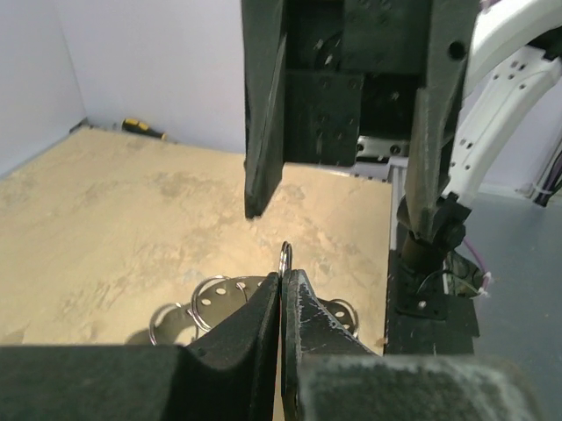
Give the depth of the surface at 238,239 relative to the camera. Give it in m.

The surface at 238,239 sits about 0.61 metres away.

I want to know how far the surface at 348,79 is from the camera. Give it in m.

It's about 0.18 metres away.

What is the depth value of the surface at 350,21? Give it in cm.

Approximately 18 centimetres.

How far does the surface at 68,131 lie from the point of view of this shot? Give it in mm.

That's 893 millimetres.

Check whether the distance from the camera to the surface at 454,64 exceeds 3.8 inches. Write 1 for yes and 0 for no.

1

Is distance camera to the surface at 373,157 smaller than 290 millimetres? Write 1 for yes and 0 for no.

1

